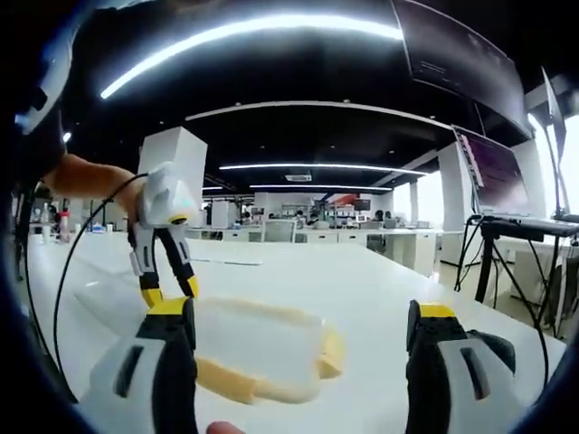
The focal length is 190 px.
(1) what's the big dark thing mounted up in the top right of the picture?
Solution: it looks like a large flat screen.
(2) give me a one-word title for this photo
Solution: office
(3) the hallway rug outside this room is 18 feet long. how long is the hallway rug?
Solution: the hallway rug is 18 feet long.
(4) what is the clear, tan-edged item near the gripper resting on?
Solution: it's resting on a white table.
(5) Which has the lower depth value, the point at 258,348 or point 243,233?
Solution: the point at 258,348
